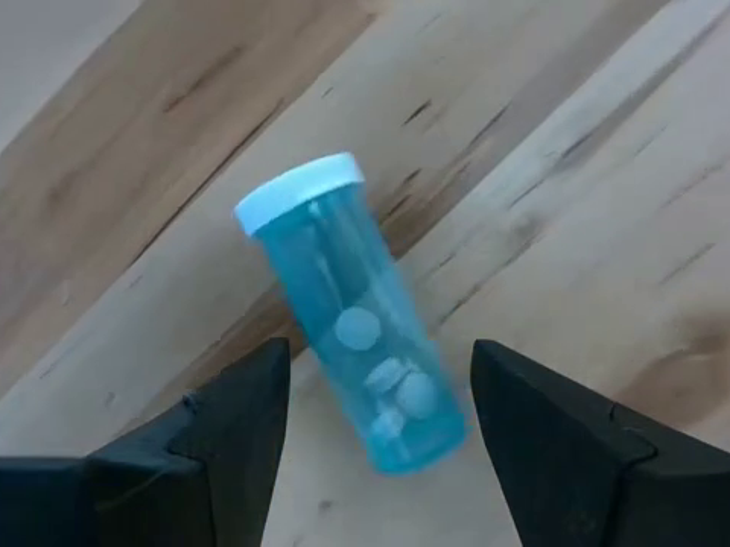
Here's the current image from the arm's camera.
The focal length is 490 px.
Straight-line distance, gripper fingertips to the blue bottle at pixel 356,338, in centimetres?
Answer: 1.2
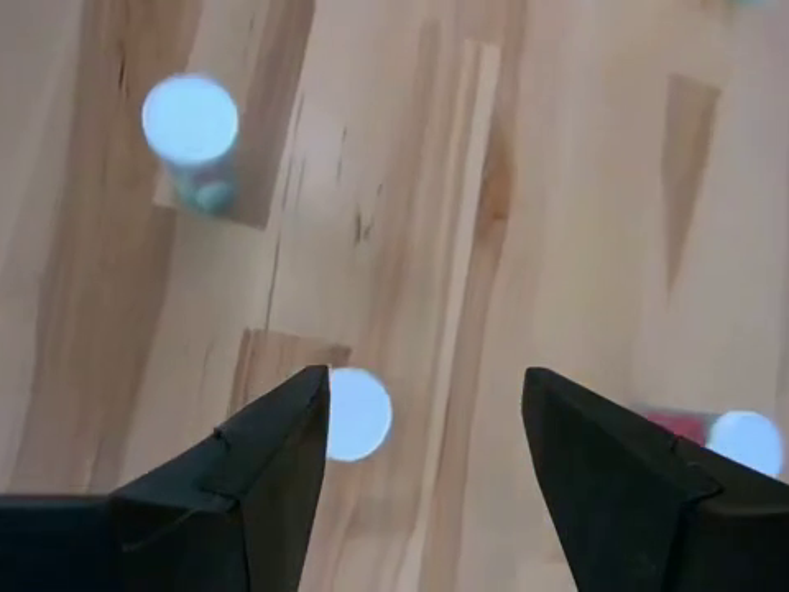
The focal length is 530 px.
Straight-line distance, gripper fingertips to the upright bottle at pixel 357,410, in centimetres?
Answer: 5.6
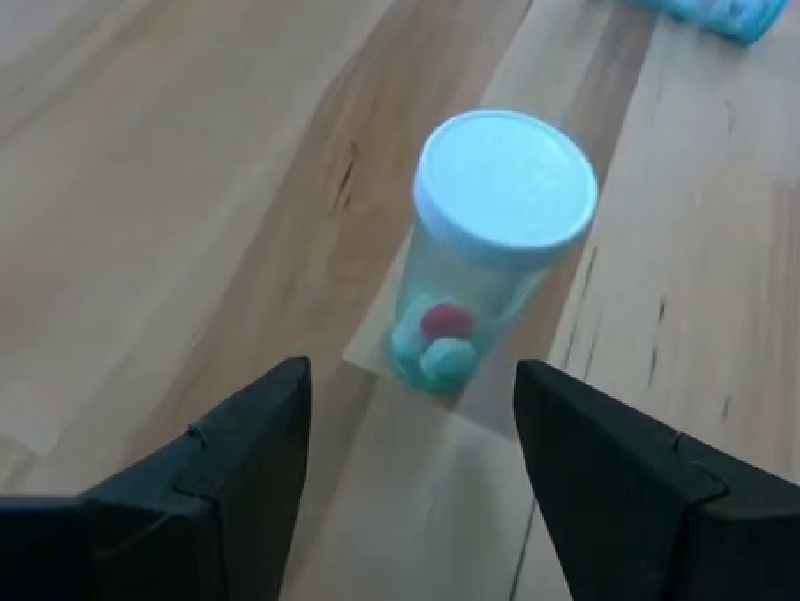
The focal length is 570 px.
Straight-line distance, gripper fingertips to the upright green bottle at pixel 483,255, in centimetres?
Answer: 3.8
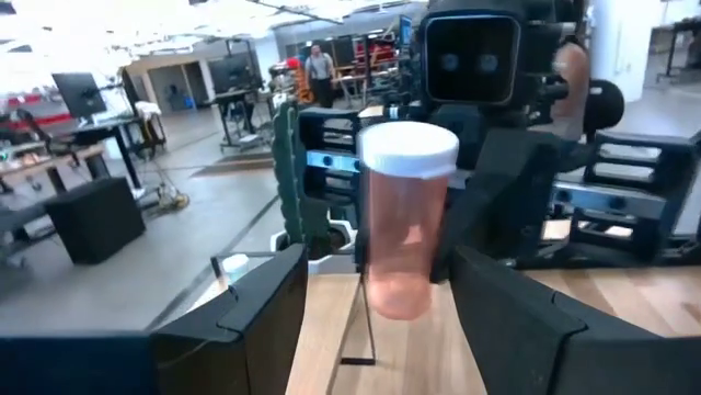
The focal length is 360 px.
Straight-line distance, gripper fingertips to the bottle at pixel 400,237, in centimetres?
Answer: 1.0
